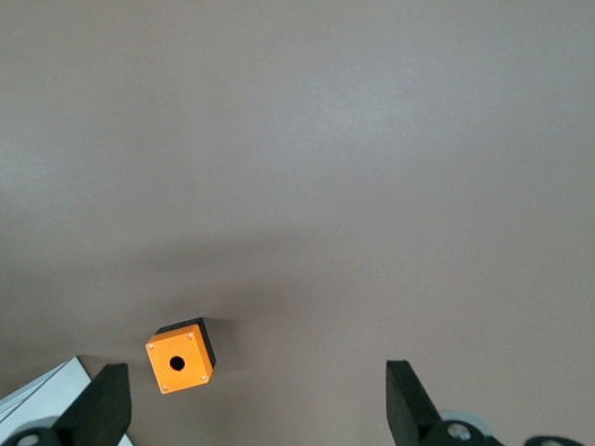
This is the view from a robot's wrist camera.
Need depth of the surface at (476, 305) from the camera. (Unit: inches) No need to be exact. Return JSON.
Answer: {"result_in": 26}
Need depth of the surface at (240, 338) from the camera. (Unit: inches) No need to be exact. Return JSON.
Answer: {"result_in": 26}
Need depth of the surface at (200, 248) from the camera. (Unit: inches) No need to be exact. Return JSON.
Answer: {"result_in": 26}
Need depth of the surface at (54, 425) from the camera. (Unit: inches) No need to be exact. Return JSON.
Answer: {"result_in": 5}
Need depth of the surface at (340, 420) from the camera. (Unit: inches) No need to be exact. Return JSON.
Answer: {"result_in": 27}
